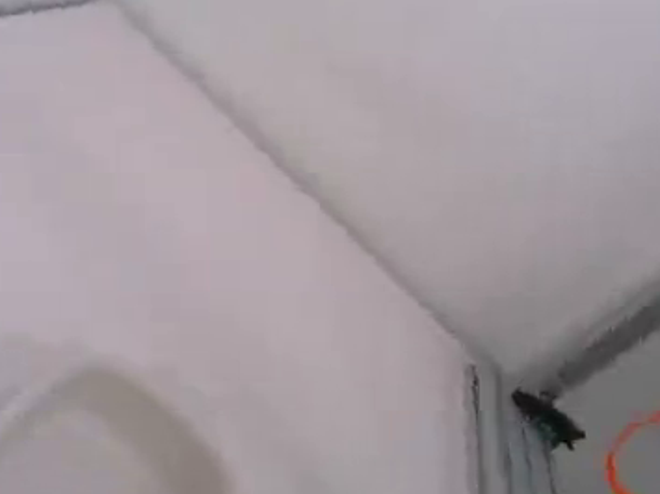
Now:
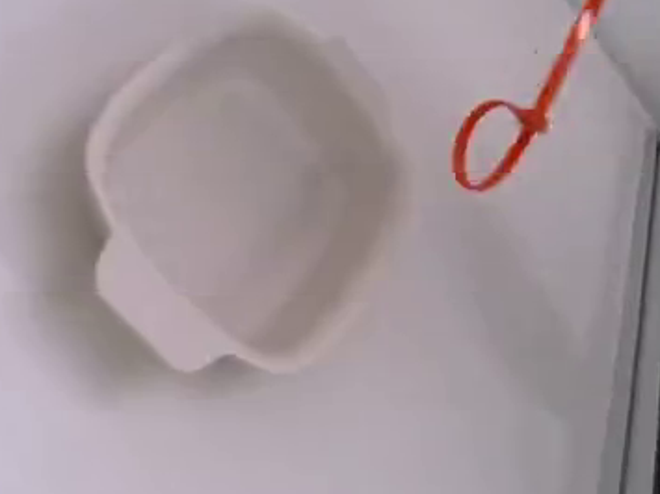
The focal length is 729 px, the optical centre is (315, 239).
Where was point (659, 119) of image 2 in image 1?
[472, 352]
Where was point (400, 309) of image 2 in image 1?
out of view
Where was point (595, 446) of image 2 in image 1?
out of view
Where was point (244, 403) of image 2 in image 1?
out of view
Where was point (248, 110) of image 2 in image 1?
[79, 444]
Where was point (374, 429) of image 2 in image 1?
out of view
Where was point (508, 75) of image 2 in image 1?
[328, 344]
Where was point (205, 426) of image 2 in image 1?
out of view
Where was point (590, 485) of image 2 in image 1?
out of view
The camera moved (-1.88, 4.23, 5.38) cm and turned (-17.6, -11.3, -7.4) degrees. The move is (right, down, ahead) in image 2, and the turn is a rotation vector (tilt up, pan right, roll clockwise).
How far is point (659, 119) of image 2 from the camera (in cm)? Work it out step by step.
Same point in image 1: (472, 352)
Lens distortion: small
Corrected for the turn = (472, 352) rotated by (17.6, 11.3, 7.4) degrees = (628, 157)
Shift in y = 157 - 119 = 38 px
Pixels from centre = 157 - 239 = -82 px
Depth = (focal length * move down - pixels from centre * move ahead) / shift = (729 * 4.23 - (-82) * 5.38) / 38 = (3083.67 - (-441.16)) / 38 = 3524.83 / 38 = 92.8 cm
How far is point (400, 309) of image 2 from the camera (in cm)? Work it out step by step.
Same point in image 1: out of view, so can't triangulate
Estimated depth: about 43.5 cm
